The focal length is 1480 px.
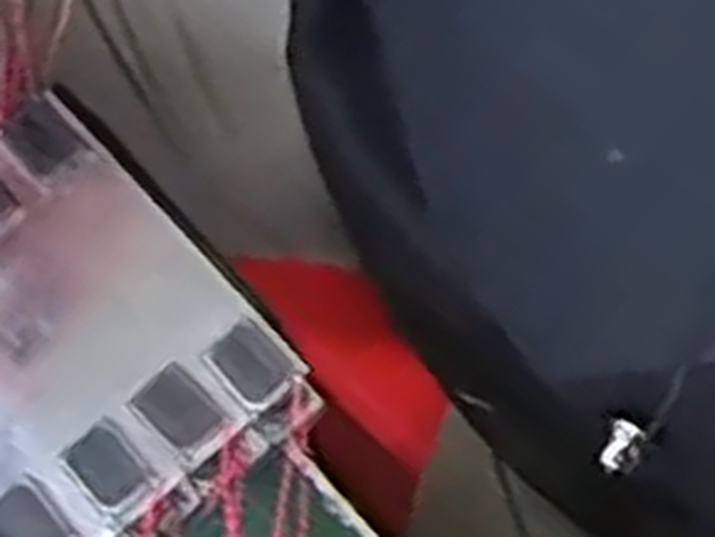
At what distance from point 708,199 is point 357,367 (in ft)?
1.085

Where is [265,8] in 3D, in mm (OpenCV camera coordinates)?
(-31, -87, 499)

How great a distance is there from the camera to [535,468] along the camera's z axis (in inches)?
17.38

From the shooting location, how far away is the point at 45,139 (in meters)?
0.296

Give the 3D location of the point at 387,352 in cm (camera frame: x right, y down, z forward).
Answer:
(1.1, 3.2, 55.6)

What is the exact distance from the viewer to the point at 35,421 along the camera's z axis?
277 millimetres

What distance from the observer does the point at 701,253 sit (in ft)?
0.791

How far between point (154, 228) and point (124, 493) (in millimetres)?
54

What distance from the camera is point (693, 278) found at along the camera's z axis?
247 millimetres

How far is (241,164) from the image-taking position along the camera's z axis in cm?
51.4

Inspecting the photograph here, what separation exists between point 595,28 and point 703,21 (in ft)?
0.075

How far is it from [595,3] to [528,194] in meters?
0.054

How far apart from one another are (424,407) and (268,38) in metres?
0.150

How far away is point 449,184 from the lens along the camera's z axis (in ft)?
0.998

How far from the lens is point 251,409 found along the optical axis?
0.909ft

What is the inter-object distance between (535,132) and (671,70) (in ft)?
0.139

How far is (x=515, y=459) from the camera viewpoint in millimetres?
444

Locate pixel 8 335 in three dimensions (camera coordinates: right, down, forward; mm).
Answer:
(-68, 13, 284)
